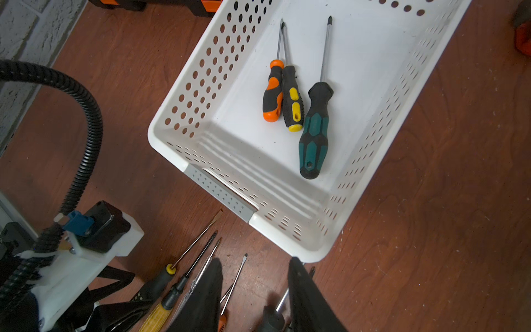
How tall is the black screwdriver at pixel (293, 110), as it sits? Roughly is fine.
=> About 29 mm
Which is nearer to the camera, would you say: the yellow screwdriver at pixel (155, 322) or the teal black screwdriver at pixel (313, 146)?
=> The teal black screwdriver
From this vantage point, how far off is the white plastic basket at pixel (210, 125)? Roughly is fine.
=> About 278 mm
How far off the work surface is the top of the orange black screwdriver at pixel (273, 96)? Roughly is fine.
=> About 27 mm
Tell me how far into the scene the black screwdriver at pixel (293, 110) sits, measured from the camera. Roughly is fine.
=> About 225 mm
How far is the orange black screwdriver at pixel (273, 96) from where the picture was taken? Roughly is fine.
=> About 236 mm
